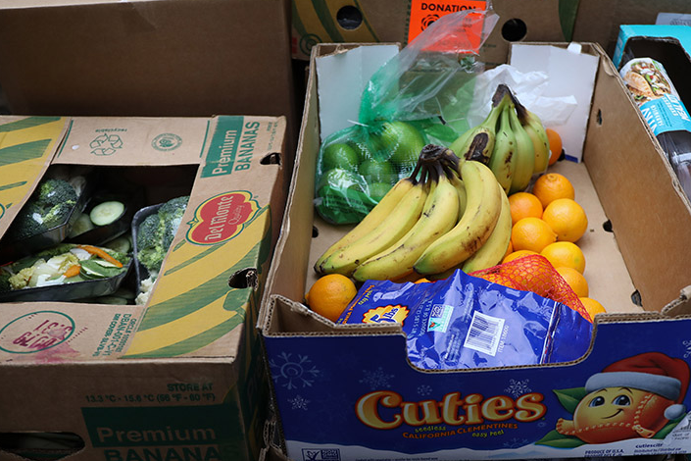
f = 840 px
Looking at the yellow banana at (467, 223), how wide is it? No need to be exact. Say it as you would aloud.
Thirty-six millimetres
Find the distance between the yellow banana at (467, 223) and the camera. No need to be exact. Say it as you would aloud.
Eight hundred ninety-one millimetres
